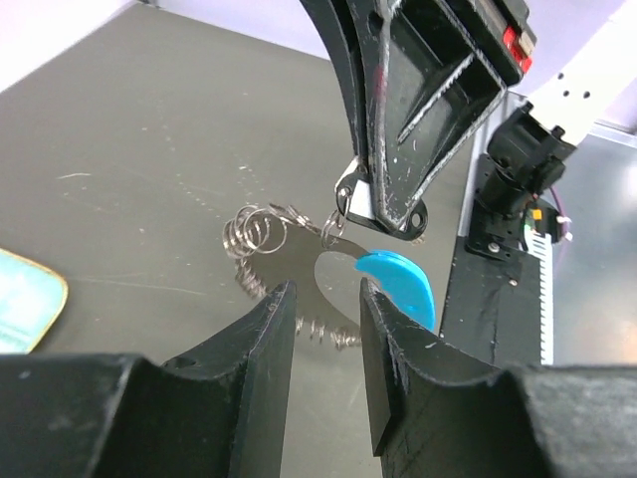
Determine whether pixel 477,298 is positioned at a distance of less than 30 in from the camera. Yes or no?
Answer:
yes
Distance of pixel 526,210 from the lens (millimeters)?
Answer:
552 mm
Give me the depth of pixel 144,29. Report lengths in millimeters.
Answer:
727 mm
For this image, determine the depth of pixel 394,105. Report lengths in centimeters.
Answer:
16.1 cm
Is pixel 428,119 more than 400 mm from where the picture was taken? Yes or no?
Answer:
no
